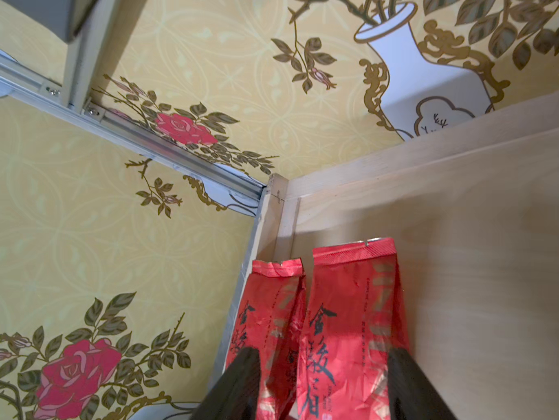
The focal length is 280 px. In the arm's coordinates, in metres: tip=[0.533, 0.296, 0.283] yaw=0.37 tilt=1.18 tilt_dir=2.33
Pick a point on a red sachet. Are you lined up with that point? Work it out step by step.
Red sachet: pixel (354, 319)
Going straight down, the gripper lands at: (381, 368)
Offset right in the picture ≈ -0.011 m
Offset up in the picture ≈ 0.019 m
Picture right, in the arm's axes = (cos(yaw), sin(yaw)) = (cos(0.37), sin(0.37)) = (0.932, 0.362)
Picture up, in the arm's axes = (-sin(yaw), cos(yaw)) = (-0.362, 0.932)
Move = offset right × picture right + offset up × picture up = -0.011 × (0.932, 0.362) + 0.019 × (-0.362, 0.932) = (-0.017, 0.014) m
New position = tip + move = (0.533, 0.296) + (-0.017, 0.014) = (0.516, 0.310) m
Length of the move = √((-0.017)² + 0.014²) = 0.022 m
Lined up (within 0.02 m)? 0.022 ≥ 0.02, so no
